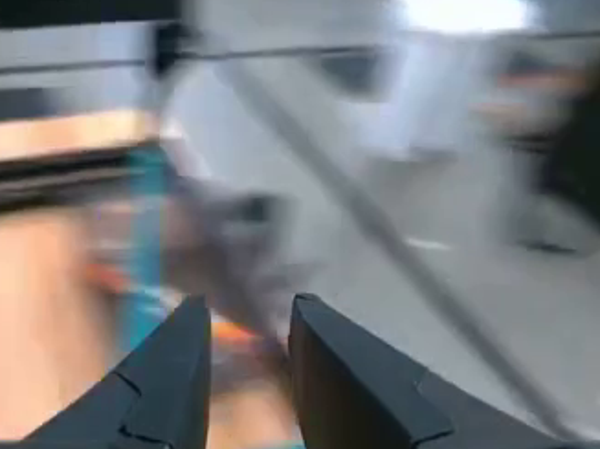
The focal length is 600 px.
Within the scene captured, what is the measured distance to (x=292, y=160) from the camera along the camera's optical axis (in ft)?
7.658

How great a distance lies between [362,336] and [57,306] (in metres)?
0.477

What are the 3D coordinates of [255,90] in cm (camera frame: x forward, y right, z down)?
(272.5, -20.9, -61.6)

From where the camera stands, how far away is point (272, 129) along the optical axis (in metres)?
2.492

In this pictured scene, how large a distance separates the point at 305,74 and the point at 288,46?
0.986 feet

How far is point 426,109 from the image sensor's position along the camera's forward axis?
2.348m

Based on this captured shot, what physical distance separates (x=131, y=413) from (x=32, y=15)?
0.687ft

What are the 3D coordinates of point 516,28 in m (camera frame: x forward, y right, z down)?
(2.200, 0.738, -0.685)

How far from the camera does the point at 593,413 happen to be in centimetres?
168.6

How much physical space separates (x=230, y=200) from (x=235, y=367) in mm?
183

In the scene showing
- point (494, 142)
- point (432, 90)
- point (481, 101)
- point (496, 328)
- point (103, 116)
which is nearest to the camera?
point (103, 116)

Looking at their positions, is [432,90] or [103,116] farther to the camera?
[432,90]

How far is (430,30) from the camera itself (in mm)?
2142

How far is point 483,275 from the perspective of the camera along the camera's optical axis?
2.028m

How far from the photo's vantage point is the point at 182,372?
7.3 centimetres

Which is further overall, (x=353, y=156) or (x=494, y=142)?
(x=494, y=142)

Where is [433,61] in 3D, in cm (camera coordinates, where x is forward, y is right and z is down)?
(218.3, 45.9, -57.6)

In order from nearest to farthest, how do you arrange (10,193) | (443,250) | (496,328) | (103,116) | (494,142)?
(10,193), (103,116), (496,328), (443,250), (494,142)

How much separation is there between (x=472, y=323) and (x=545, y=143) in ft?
2.804

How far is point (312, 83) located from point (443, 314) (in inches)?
57.33

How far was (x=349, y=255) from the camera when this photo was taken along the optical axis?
6.444ft

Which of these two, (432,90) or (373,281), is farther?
(432,90)

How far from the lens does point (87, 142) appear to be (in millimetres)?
702
